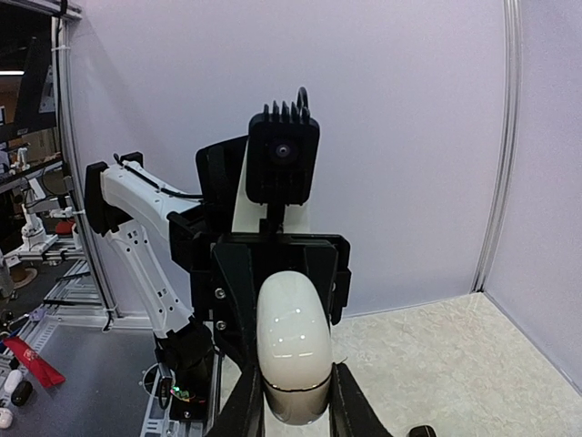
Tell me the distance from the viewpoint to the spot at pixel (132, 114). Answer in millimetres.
541 millimetres
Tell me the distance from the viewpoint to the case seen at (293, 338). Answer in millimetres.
80 millimetres
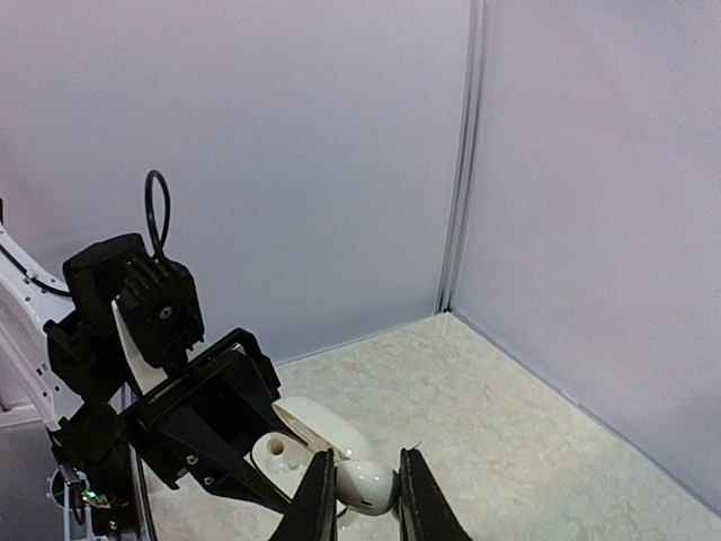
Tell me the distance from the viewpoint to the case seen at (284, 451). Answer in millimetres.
143 millimetres
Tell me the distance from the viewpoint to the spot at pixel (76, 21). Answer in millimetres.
349 millimetres
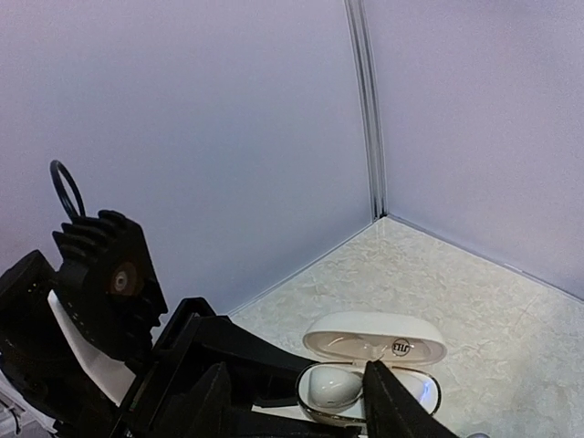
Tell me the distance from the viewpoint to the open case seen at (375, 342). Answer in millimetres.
100 millimetres
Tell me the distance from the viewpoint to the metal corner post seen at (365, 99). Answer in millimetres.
679 millimetres
